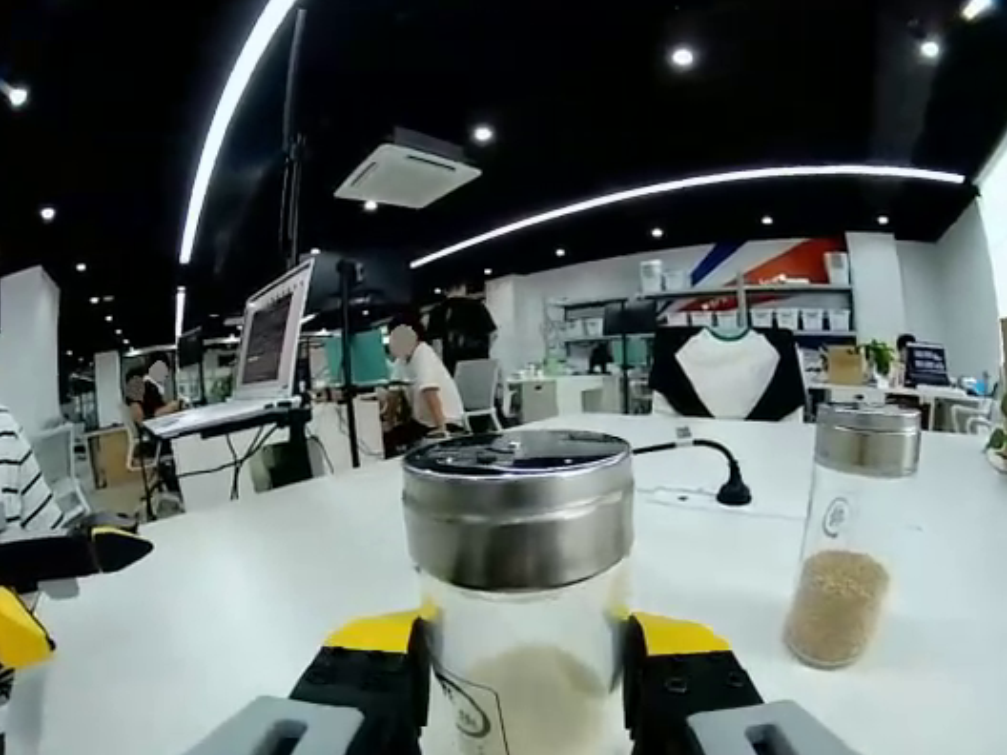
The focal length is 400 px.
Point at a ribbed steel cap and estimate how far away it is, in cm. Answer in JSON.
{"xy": [515, 511], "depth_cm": 7.0}
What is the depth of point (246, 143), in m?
1.573
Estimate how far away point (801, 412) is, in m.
0.932
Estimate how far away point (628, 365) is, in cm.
370.6
